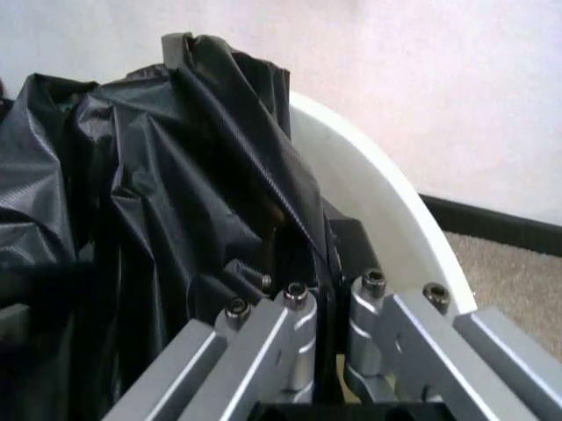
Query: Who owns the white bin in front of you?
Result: Can't tell from the photo.
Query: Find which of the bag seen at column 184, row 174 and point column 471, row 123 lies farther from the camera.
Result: point column 471, row 123
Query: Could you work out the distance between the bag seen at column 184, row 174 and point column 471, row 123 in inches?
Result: 16
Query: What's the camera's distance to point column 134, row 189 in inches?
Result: 5
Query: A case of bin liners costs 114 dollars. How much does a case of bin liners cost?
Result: A case of bin liners costs 114 dollars.
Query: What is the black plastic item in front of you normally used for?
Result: Holding trash.
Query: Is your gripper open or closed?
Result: The gripper is nearly closed, with its fingers pinching the black plastic.
